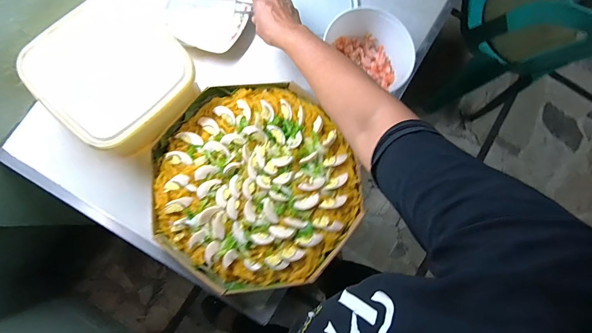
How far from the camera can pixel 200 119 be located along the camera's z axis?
0.58 metres

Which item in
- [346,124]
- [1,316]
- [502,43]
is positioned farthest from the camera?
[502,43]

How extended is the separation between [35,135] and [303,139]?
474mm

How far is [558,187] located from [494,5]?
844mm

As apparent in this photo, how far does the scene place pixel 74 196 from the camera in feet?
1.89

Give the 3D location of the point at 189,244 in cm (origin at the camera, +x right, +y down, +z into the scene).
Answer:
(-17.6, 12.9, 54.1)

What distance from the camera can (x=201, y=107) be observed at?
1.924 feet

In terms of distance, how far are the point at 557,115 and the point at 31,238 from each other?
2070mm

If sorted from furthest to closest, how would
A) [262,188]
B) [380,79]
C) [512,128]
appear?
[512,128], [380,79], [262,188]

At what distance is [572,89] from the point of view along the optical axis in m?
1.44

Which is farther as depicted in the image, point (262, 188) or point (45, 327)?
point (45, 327)

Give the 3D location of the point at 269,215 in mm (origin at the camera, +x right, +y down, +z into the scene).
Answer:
(-45, 85, 561)

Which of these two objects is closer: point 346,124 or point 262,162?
point 346,124

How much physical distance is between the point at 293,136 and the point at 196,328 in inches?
38.37

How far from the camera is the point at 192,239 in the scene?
0.54m

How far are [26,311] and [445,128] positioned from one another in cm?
162.8

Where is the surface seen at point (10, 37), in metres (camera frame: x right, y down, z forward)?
(-0.427, -0.194, 0.489)

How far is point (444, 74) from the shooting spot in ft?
4.58

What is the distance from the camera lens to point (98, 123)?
0.51 m

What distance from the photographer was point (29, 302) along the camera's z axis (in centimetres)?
99.1

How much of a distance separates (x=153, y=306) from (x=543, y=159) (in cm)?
170.4

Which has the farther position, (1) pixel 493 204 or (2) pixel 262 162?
(2) pixel 262 162

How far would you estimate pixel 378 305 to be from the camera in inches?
10.74
